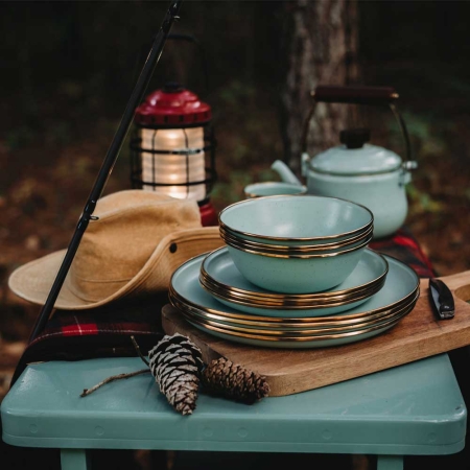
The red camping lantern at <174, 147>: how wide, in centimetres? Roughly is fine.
12 cm
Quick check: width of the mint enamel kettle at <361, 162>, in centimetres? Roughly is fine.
22 cm
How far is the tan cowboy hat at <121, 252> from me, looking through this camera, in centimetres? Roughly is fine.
132 cm
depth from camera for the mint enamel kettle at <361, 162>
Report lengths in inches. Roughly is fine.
60 in
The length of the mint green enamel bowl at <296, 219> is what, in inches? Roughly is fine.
7 in
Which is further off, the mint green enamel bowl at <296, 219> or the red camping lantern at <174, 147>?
the red camping lantern
